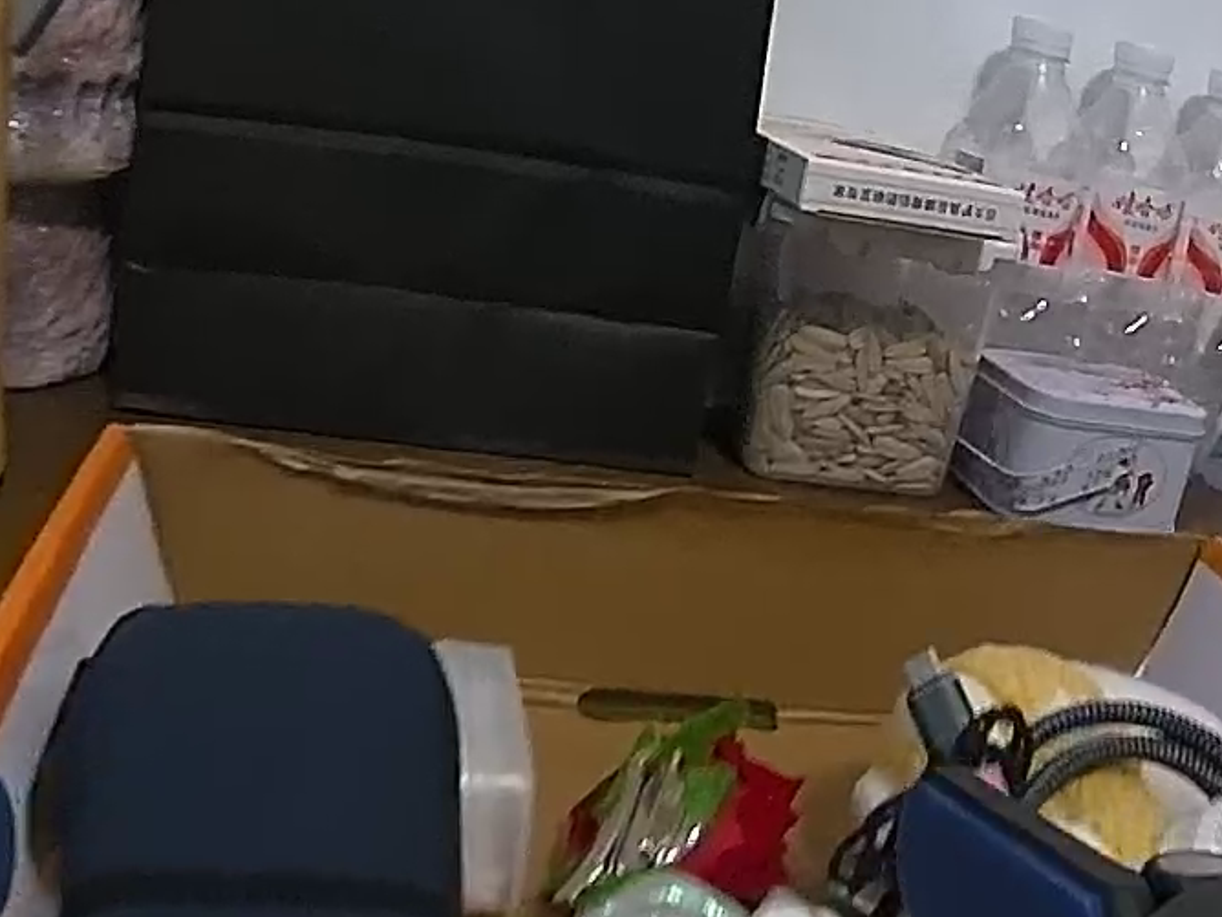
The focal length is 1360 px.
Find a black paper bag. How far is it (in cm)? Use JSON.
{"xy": [460, 52], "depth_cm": 53.0}
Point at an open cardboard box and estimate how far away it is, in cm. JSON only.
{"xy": [643, 546], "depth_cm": 36.5}
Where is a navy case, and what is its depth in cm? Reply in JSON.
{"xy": [258, 857], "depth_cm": 21.7}
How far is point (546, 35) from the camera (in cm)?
52.7
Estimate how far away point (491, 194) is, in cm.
54.6
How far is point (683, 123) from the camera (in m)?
0.535
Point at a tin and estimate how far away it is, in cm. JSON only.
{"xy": [1082, 436], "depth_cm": 56.4}
